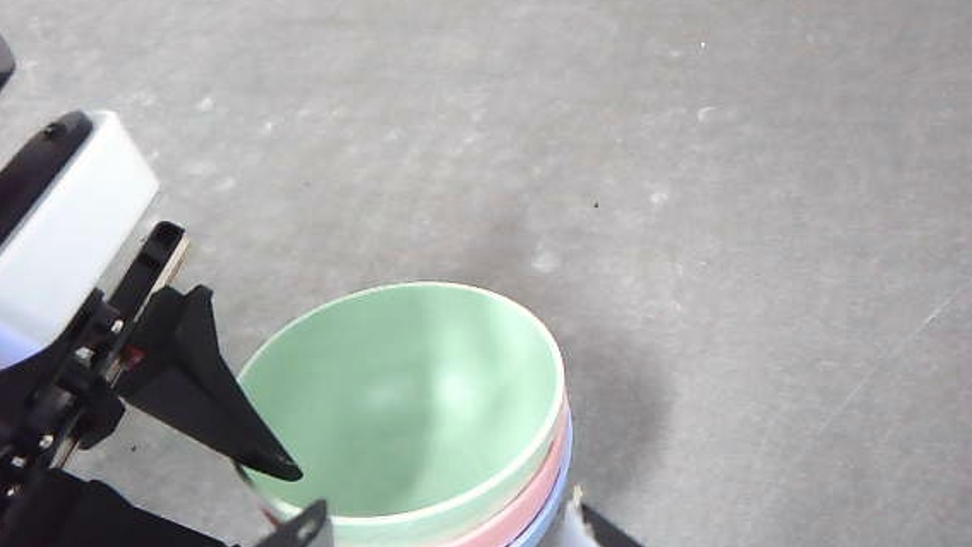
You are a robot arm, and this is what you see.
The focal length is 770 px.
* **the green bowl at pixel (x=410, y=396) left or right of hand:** left
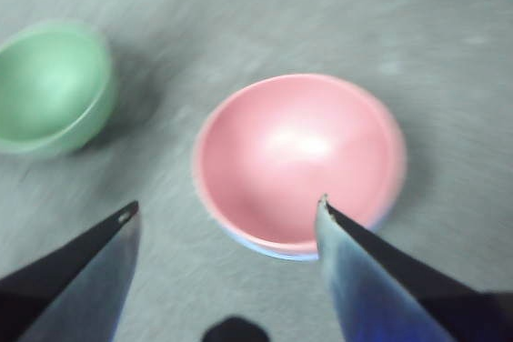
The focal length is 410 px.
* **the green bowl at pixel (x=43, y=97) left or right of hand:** left
